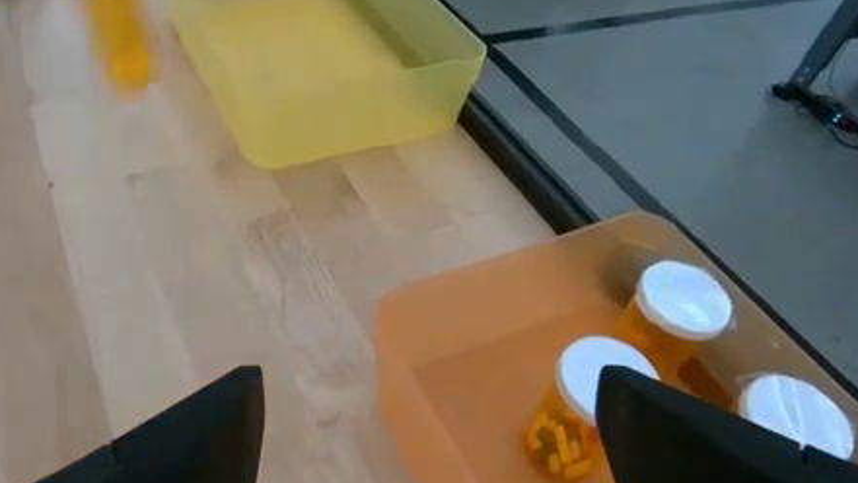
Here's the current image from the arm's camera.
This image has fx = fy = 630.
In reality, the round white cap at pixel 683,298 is 4.4 cm wide.
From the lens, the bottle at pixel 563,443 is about 31.2 cm away.
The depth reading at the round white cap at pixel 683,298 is 30.5 cm.
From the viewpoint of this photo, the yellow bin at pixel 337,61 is 53.2 cm away.
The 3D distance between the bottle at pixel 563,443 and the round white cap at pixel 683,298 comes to 9.2 cm.
